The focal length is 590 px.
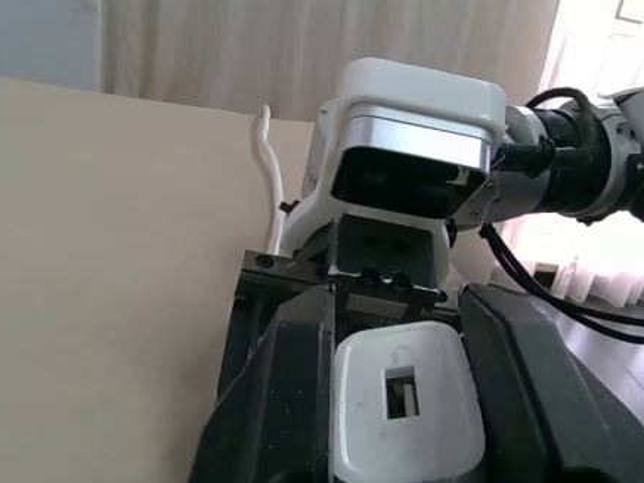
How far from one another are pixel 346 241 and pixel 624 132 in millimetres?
190

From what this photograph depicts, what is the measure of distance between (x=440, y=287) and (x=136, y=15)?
4.088ft

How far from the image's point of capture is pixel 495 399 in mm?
73

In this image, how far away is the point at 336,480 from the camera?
7.3 centimetres

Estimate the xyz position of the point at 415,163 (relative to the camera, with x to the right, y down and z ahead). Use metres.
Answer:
(0.024, -0.020, 0.150)

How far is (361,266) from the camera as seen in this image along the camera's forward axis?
7.09 inches

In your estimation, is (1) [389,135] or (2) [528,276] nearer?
(1) [389,135]

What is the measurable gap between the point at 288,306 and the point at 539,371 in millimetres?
40

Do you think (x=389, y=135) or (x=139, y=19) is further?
(x=139, y=19)

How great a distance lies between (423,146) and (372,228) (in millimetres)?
50

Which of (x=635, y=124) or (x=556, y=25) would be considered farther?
(x=556, y=25)

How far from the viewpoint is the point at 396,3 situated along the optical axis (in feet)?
4.28

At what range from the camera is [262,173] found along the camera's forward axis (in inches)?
18.88

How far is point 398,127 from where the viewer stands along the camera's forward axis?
0.15 meters

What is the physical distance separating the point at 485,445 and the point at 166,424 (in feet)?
0.52

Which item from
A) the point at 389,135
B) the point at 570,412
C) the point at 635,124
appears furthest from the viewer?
the point at 635,124

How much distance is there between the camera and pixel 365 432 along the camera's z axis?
7.7 cm

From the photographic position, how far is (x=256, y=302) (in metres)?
0.18

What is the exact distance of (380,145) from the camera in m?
0.15

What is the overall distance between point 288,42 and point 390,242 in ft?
3.99

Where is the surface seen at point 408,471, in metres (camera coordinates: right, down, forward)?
(0.011, 0.029, 0.071)

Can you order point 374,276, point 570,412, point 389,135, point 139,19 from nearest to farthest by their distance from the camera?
1. point 570,412
2. point 389,135
3. point 374,276
4. point 139,19

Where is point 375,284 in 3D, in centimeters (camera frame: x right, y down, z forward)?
(1.7, 1.3, 17.8)
